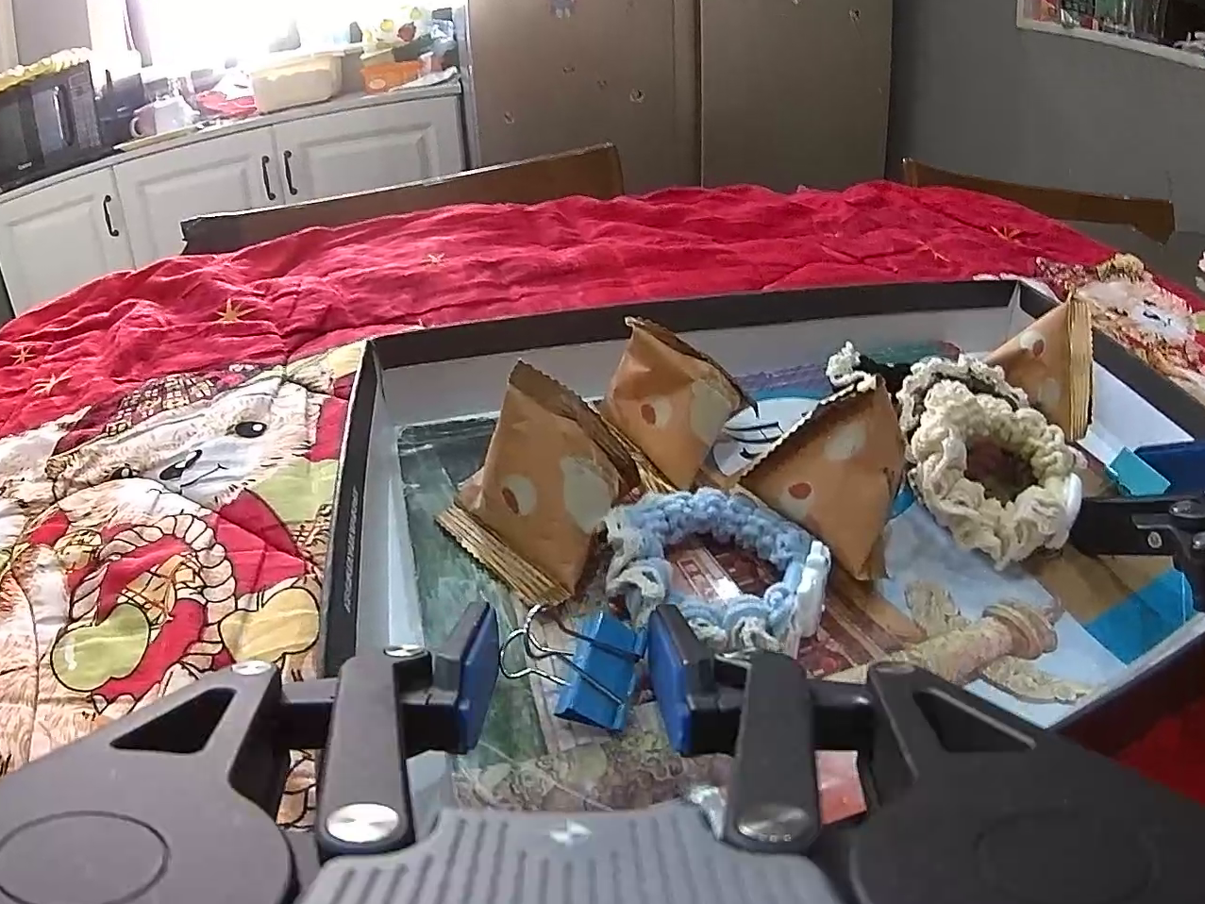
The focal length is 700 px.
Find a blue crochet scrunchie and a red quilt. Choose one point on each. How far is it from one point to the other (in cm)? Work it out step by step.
Blue crochet scrunchie: at (640, 530), depth ≈ 19.1 cm
Red quilt: at (100, 522), depth ≈ 23.5 cm
Offset in the image plane ≈ 20.8 cm
Depth offset = 23.5 - 19.1 = 4.4 cm
Distance = sqrt(offset in the image plane^2 + depth offset^2) = sqrt(20.8^2 + 4.4^2) = 21.3 cm
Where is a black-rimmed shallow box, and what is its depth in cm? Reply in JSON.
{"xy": [1060, 637], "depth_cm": 16.3}
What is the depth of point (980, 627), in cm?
17.1
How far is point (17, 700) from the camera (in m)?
0.161
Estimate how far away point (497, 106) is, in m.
1.213
